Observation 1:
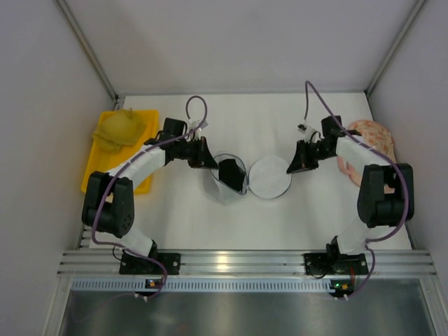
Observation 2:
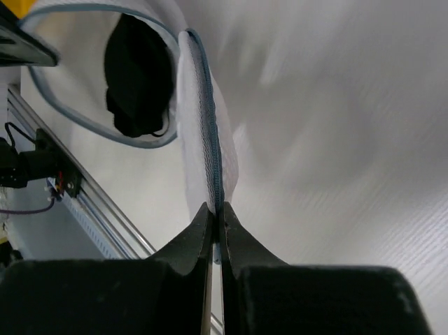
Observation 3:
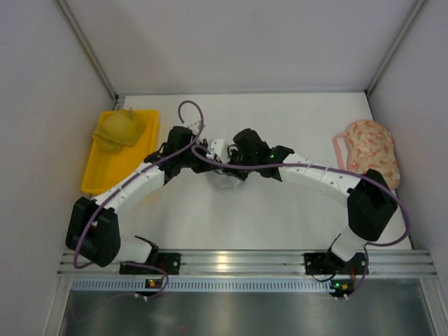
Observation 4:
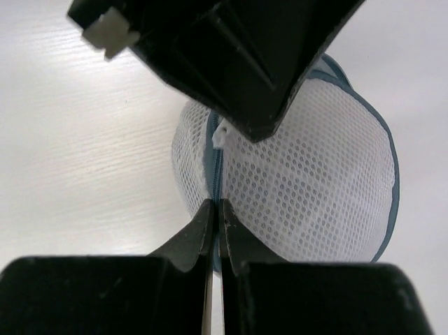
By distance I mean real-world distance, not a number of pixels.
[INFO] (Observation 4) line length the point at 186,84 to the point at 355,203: 146 mm.
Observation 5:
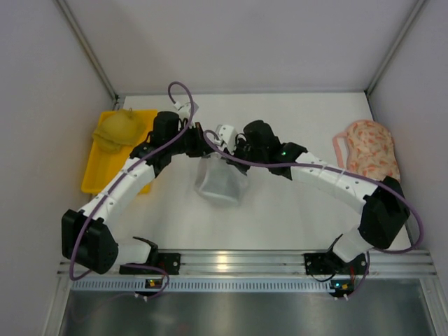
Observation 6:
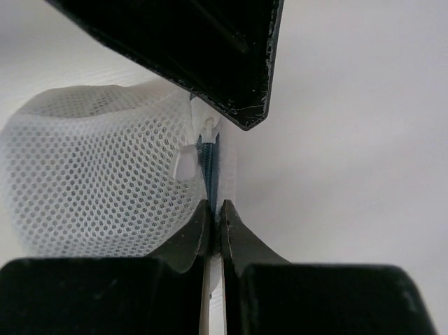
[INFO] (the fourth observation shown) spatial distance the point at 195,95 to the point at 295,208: 101 mm.
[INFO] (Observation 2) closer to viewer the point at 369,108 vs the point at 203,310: The point at 203,310.
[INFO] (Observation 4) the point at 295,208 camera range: 162 mm.
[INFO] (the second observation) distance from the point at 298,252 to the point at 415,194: 123 mm.
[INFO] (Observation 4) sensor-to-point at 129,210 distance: 259 mm.
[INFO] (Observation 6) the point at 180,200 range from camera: 153 mm.
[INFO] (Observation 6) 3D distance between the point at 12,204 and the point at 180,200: 94 mm.
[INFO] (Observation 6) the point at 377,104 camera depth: 362 mm.
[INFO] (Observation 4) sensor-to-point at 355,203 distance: 180 mm.
